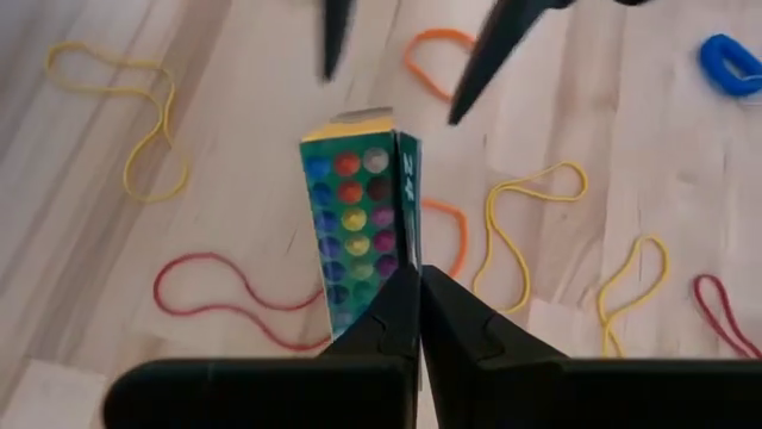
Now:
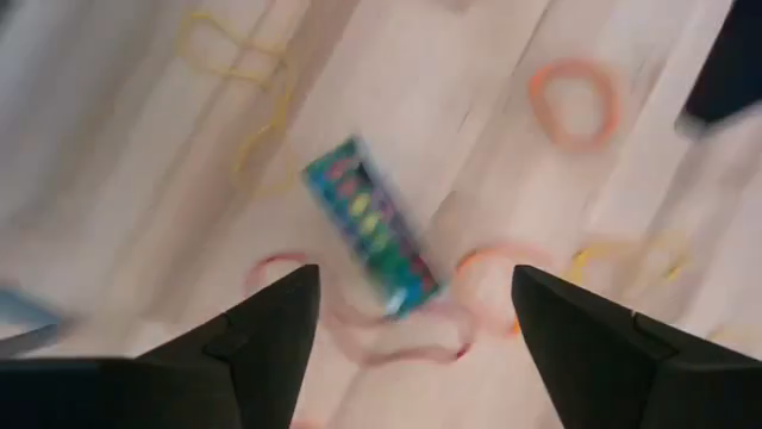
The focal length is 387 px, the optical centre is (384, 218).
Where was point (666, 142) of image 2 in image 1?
[537, 82]
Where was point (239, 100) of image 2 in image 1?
[121, 113]
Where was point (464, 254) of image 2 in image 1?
hidden
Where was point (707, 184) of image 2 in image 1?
[584, 110]
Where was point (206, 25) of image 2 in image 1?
[77, 51]
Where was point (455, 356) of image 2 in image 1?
hidden
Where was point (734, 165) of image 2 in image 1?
[599, 91]
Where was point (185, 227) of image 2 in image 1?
[74, 248]
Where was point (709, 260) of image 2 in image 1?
[607, 175]
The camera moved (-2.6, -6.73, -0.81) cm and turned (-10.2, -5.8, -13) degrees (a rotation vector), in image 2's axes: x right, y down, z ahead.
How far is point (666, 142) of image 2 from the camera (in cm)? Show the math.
In image 1: (537, 82)
Lens distortion: small
Without the rotation = (537, 82) rotated by (10.2, 5.8, 13) degrees = (638, 39)
Disparity in y = 39 - 142 = -103 px
Pixels from centre = 39 - 218 = -179 px
Depth = (focal length * move down - pixels from centre * move ahead) / disparity = (387 * (-6.73) - (-179) * (-0.81)) / (-103) = (-2604.51 - 144.99) / (-103) = -2749.5 / (-103) = 26.7 cm
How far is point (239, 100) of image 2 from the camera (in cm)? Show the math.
In image 1: (121, 113)
Lens distortion: small
Without the rotation = (121, 113) rotated by (10.2, 5.8, 13) degrees = (195, -11)
Disparity in y = -11 - 100 = -111 px
Pixels from centre = -11 - 218 = -229 px
Depth = (focal length * move down - pixels from centre * move ahead) / disparity = (387 * (-6.73) - (-229) * (-0.81)) / (-111) = (-2604.51 - 185.49) / (-111) = -2790 / (-111) = 25.1 cm
